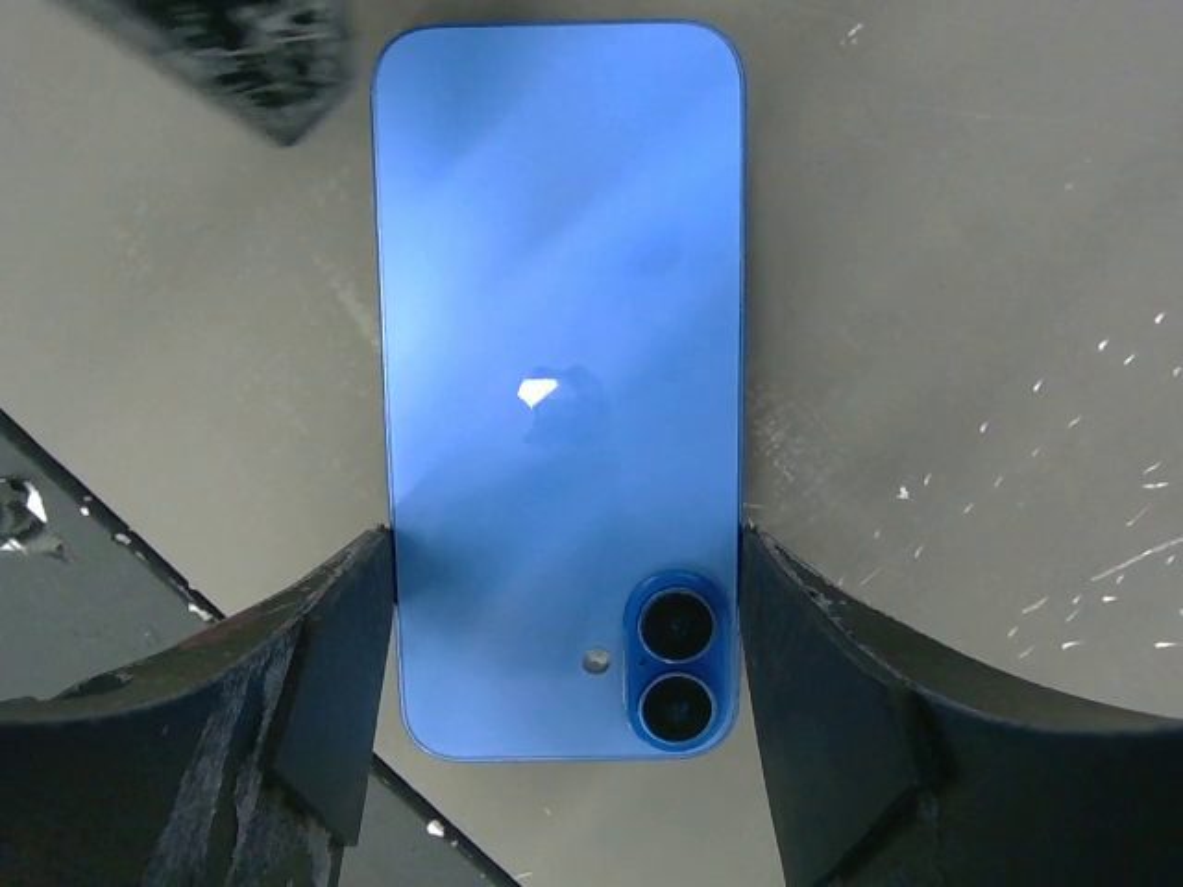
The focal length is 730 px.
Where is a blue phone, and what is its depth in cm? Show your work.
Pixel: (561, 161)
Edges: (385, 394), (742, 389)
Apparent span = sqrt((742 - 385)**2 + (394 - 389)**2) = 357 px
Actual span ~ 7.0 cm
Distance from the camera = focal length * actual span / apparent span = 730 * 7.0 / 357 = 14.3 cm
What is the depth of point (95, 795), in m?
0.055
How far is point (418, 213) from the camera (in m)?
0.137
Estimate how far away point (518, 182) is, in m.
0.136
